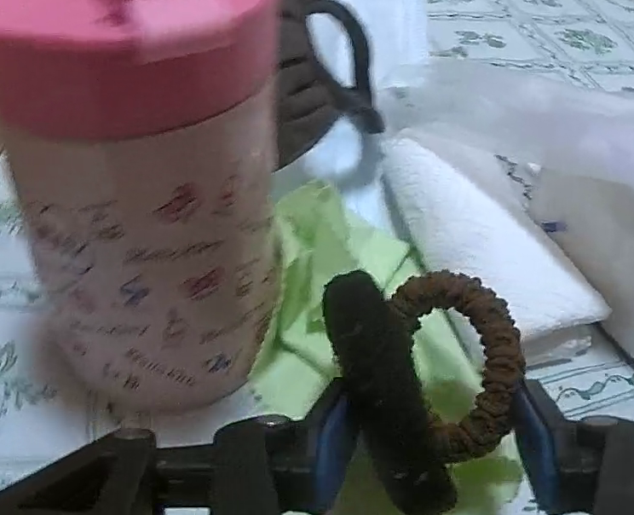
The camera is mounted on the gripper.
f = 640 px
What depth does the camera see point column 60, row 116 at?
13.7 cm
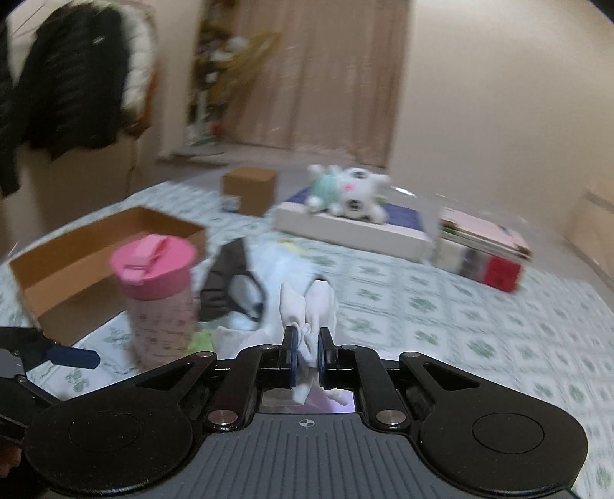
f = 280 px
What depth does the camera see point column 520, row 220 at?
125.3 cm
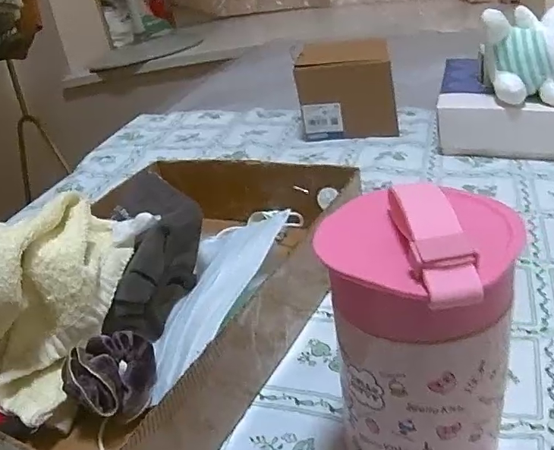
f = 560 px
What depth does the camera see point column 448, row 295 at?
19.3 cm
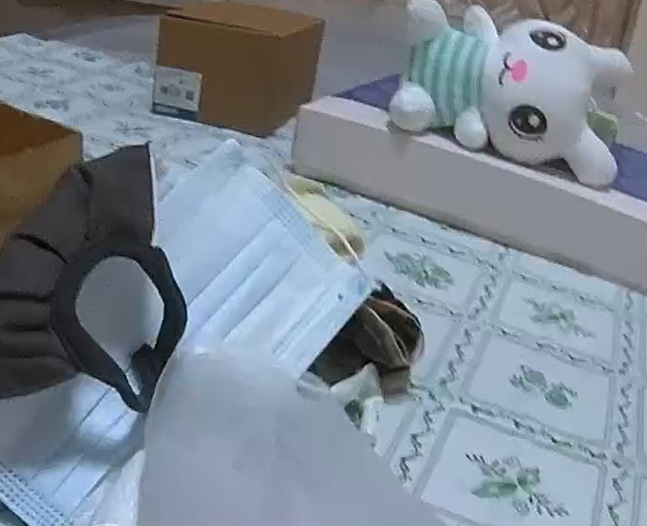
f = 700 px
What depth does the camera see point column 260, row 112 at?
66.0 cm
